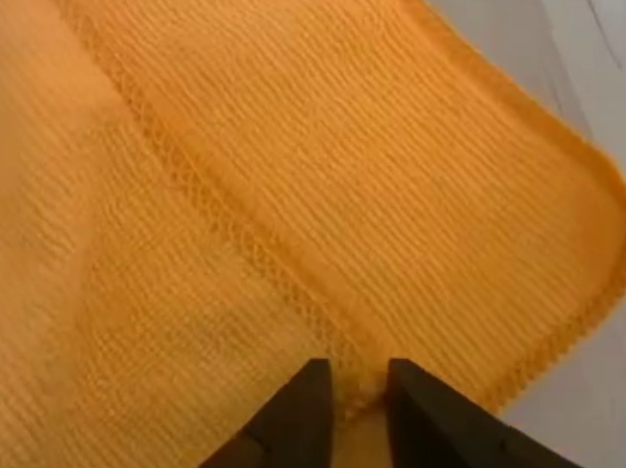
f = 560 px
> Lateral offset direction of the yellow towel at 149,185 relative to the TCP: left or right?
Pretty sure it's left.
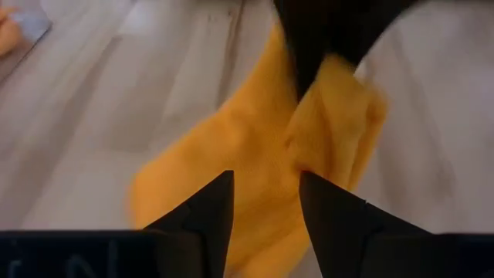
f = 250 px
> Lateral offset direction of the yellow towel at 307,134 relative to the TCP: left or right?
Pretty sure it's right.
